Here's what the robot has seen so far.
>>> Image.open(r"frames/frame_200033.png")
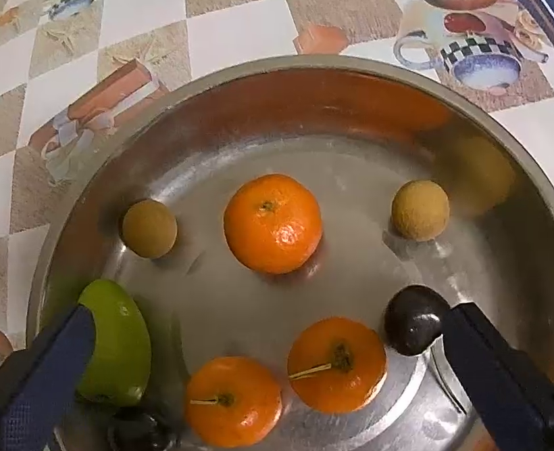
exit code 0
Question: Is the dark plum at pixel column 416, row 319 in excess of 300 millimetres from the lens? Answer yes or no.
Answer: no

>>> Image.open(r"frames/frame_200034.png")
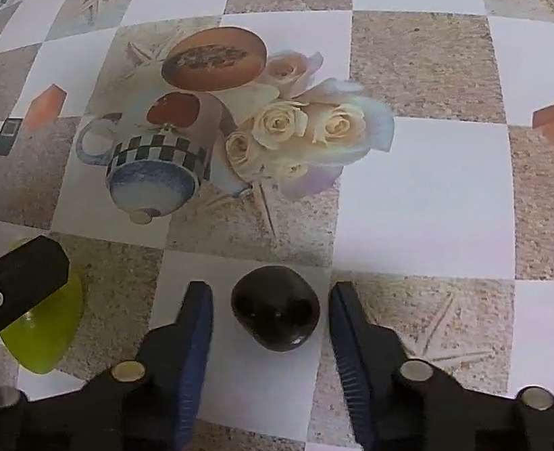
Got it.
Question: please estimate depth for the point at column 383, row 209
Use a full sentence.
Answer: The estimated depth of the point at column 383, row 209 from the camera is 147 millimetres.

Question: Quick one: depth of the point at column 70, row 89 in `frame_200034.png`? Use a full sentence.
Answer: The depth at the point at column 70, row 89 in `frame_200034.png` is 204 millimetres.

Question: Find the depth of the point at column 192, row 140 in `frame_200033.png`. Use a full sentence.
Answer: Along the camera's viewing axis, the point at column 192, row 140 in `frame_200033.png` is 196 millimetres out.

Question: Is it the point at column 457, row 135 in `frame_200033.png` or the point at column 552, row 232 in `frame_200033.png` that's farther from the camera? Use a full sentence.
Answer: Comparing the point at column 552, row 232 in `frame_200033.png` and the point at column 457, row 135 in `frame_200033.png`, the more distant object is the point at column 457, row 135 in `frame_200033.png`.

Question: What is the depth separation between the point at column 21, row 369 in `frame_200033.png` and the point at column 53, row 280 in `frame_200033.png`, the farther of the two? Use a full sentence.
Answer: Along the optical axis, the point at column 53, row 280 in `frame_200033.png` lies beyond the point at column 21, row 369 in `frame_200033.png` by 97 millimetres.

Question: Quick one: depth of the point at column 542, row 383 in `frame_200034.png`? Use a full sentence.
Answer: The distance from the camera to the point at column 542, row 383 in `frame_200034.png` is 115 millimetres.

